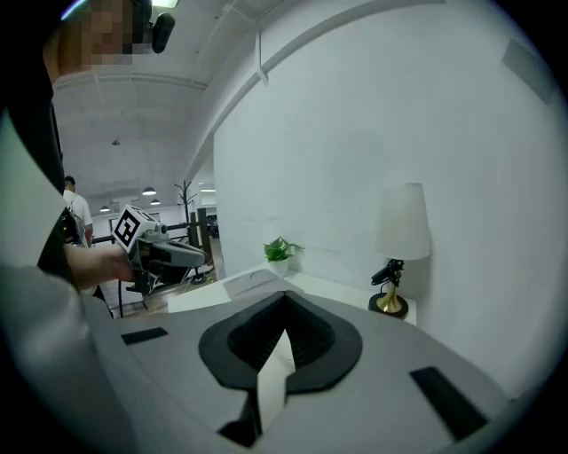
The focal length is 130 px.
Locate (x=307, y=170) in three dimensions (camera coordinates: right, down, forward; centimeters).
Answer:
(10.2, -25.6, 59.1)

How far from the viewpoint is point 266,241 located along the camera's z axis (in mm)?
877

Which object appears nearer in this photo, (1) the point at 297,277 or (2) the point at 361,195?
(2) the point at 361,195

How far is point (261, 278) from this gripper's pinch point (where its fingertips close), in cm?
42.0

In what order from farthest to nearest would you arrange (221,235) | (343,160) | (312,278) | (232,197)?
(221,235) → (232,197) → (312,278) → (343,160)

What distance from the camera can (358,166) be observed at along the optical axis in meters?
0.435

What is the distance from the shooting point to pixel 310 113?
52.1cm

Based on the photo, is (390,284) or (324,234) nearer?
(390,284)

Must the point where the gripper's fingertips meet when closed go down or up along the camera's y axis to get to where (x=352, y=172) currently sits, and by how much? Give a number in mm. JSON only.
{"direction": "up", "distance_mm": 254}

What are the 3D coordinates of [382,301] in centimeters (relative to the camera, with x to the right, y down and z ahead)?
(31.1, 24.4, 33.7)

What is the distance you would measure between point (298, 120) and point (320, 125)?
14.4 centimetres

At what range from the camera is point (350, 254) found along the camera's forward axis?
505 millimetres

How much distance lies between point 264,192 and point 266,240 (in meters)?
0.313

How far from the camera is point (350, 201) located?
0.480 metres

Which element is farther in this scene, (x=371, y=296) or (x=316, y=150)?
(x=316, y=150)

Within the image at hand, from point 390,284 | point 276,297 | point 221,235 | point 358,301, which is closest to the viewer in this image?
point 276,297

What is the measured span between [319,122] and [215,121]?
4.557 ft

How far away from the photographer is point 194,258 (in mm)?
215

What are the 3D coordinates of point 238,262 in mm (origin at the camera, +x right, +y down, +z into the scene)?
(-466, 360, 1255)

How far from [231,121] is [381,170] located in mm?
1369

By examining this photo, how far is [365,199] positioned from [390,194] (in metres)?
0.163

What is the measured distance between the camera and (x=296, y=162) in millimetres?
623

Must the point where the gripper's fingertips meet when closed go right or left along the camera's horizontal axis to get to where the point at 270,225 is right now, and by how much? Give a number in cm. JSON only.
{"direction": "left", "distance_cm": 8.8}

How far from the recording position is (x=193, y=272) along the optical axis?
81.35 inches

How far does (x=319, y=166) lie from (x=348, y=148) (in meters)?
0.144

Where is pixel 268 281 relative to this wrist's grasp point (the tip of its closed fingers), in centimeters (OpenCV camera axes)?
(-5.5, 15.3, 36.1)

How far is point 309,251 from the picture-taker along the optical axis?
2.123 feet
